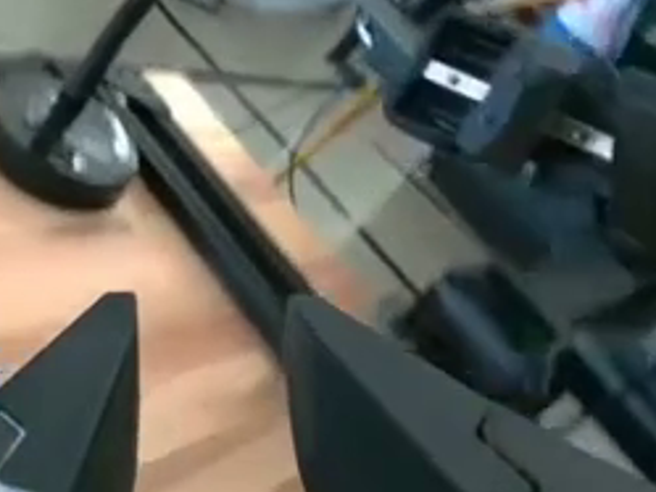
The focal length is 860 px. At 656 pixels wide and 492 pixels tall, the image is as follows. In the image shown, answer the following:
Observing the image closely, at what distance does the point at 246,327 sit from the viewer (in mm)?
628

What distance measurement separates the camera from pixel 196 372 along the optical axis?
55.9cm

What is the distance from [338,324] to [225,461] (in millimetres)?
448

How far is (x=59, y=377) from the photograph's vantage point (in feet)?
0.253

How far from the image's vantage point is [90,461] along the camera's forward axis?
64 mm

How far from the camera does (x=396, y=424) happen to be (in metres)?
0.076

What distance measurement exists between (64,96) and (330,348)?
0.547 m

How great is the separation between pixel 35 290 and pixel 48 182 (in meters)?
0.090

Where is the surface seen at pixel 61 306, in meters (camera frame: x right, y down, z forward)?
(-0.166, 0.039, 0.517)

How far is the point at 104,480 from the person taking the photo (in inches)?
2.78

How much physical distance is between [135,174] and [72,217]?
0.062m

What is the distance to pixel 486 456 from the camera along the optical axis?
2.78 inches

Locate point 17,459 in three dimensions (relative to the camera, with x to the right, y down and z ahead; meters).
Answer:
(-0.023, 0.016, 0.062)

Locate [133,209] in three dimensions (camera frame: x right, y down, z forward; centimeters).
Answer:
(-14.7, -2.7, 63.1)

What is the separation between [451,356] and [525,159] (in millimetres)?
225

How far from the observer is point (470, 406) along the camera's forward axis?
0.079 metres

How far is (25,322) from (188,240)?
0.183m

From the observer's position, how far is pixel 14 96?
22.98 inches
